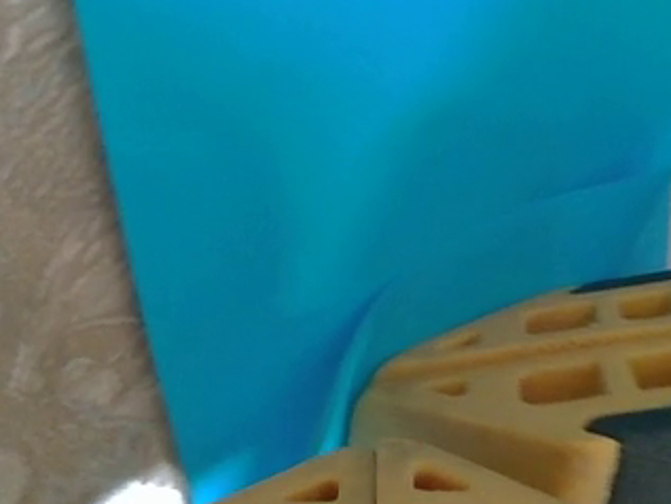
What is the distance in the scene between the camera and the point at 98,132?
0.080 meters

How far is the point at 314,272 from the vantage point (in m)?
0.101

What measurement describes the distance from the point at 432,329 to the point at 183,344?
39 millimetres

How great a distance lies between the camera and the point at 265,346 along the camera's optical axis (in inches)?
3.94

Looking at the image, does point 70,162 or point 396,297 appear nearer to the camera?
point 70,162

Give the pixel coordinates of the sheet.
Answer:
[373, 37]

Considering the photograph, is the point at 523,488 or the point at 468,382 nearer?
the point at 523,488

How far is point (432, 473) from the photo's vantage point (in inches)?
3.33

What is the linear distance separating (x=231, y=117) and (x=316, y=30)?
0.014 m

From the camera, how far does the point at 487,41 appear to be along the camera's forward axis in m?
0.105

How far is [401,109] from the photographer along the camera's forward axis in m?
0.101

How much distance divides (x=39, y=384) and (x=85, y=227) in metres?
0.017

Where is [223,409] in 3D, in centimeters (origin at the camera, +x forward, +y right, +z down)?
(10.0, -1.3, 1.8)

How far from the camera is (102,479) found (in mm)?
96

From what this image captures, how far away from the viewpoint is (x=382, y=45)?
0.096m

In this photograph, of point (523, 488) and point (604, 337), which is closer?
point (523, 488)

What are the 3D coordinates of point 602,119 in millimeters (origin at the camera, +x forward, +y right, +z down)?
(124, 41, -20)

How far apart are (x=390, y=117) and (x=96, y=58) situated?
37mm
